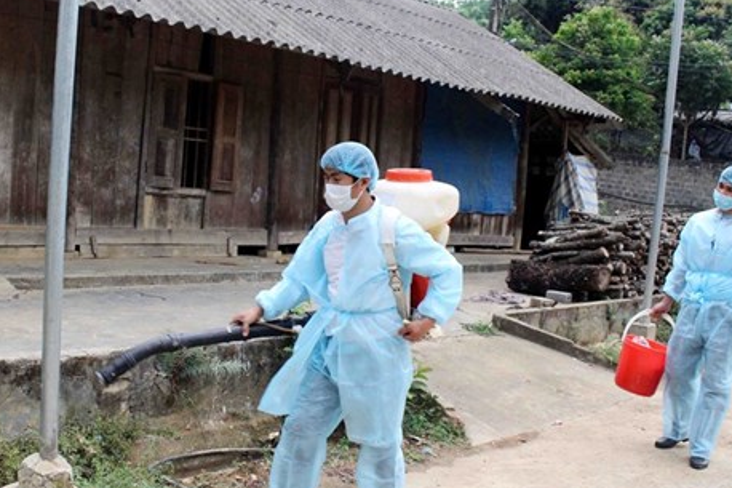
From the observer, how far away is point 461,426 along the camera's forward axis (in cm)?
594

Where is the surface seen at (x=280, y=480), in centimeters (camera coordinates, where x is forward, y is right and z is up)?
(385, -38, -105)

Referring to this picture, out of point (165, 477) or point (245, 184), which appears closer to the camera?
point (165, 477)

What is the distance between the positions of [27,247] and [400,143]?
5921 millimetres

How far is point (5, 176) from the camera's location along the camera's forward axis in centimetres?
846

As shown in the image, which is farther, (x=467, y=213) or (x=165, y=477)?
(x=467, y=213)

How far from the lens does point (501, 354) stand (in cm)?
773

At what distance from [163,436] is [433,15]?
12.4 metres

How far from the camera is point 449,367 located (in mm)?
7063

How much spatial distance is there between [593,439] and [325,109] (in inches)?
266

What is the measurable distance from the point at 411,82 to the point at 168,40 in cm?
430

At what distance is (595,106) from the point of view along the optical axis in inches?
607

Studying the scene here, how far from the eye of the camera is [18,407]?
4.60 metres

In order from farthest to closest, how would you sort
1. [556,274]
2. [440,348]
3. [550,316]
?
[556,274] → [550,316] → [440,348]

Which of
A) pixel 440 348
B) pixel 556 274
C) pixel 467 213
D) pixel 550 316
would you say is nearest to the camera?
pixel 440 348

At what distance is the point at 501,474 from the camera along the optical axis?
5198mm

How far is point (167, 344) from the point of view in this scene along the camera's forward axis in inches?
180

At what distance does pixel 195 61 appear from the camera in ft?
33.0

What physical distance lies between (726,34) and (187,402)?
2930 cm

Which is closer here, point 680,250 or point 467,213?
point 680,250

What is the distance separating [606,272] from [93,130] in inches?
238

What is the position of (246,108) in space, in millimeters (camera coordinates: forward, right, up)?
(10655, -1468, 1673)

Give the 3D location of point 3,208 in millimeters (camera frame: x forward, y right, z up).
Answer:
(8497, -3613, 351)
